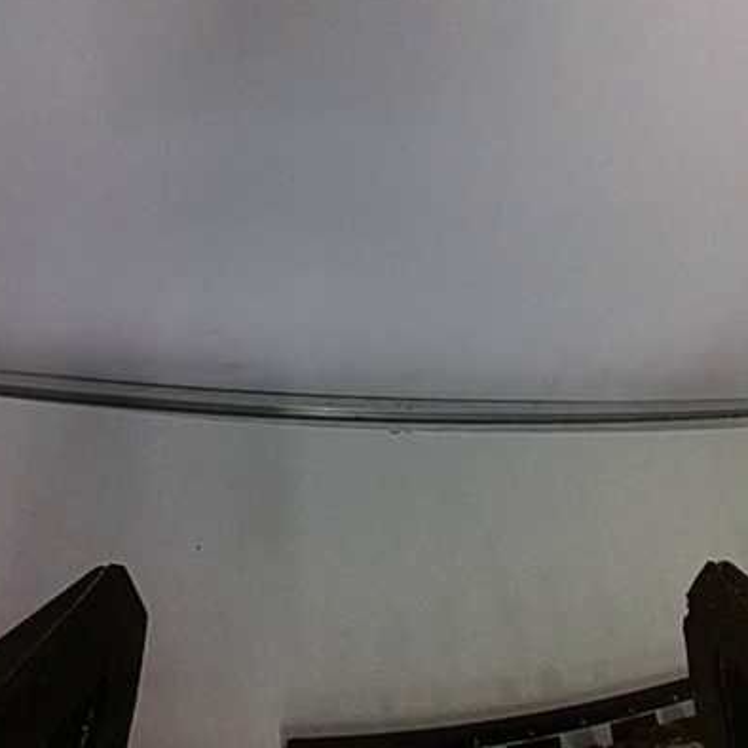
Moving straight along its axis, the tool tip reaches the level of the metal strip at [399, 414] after 292mm.
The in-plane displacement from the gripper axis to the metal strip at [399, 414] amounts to 10mm left and 179mm down.
